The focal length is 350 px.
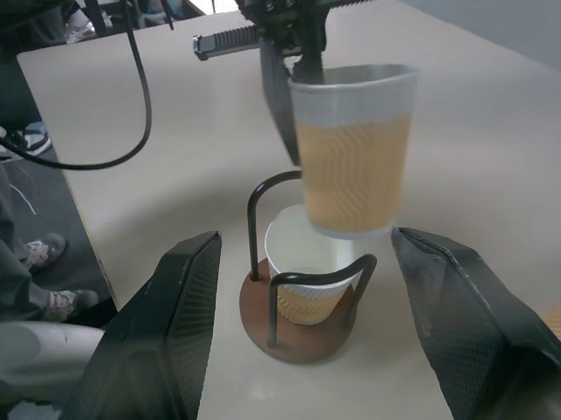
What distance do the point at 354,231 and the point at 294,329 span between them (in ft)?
0.428

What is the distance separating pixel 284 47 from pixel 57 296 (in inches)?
44.97

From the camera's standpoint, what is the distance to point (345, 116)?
165mm

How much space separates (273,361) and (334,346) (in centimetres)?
5.1

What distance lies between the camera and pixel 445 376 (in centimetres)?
7.3

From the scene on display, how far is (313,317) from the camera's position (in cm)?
27.1

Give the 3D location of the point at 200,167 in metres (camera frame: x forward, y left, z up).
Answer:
(0.420, 0.092, 0.052)

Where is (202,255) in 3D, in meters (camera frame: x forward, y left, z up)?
(0.083, 0.018, -0.011)

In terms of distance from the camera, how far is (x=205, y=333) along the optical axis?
0.082 meters

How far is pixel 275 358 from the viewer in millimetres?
280

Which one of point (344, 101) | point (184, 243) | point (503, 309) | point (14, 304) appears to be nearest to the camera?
point (503, 309)

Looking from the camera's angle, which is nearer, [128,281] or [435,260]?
[435,260]

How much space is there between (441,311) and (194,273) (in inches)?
2.15

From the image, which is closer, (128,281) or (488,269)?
(488,269)

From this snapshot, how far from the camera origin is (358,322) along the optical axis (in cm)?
30.0

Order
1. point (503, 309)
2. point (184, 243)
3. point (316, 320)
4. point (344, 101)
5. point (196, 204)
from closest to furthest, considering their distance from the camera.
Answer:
point (503, 309), point (184, 243), point (344, 101), point (316, 320), point (196, 204)

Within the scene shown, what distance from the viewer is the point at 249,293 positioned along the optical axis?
310 millimetres

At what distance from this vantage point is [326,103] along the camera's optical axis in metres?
0.165

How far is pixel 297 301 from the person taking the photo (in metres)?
0.244

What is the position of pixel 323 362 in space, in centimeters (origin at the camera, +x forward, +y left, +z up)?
(27.9, -3.9, -12.4)

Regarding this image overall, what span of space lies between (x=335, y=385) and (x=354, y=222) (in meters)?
0.150

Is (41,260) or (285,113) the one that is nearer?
(285,113)

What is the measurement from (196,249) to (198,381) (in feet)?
0.095
